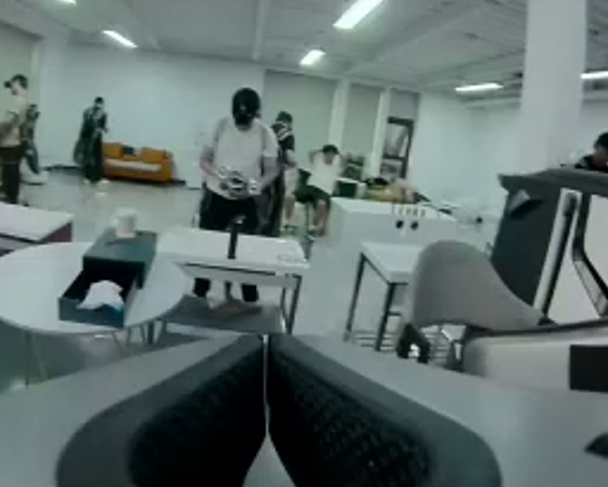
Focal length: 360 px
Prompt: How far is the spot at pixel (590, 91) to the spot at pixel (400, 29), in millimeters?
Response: 3008 millimeters.

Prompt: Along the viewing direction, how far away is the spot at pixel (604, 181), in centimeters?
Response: 98.3 centimeters.

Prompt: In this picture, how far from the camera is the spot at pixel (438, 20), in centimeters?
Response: 348.9 centimeters.

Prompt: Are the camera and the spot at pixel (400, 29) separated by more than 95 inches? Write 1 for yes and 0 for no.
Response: 1

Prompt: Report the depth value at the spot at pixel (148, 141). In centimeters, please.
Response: 603.1 centimeters.

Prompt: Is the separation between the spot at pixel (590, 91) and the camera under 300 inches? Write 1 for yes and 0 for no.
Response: 1

